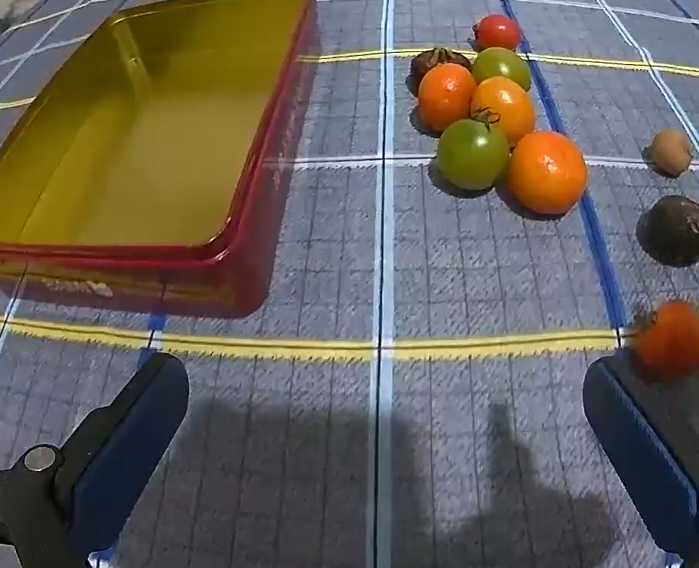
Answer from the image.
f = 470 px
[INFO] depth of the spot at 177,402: 10.4 cm
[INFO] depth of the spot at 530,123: 22.2 cm
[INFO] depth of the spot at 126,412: 8.3 cm
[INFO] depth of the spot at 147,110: 29.5 cm
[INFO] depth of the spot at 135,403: 8.6 cm
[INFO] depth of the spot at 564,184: 19.5 cm
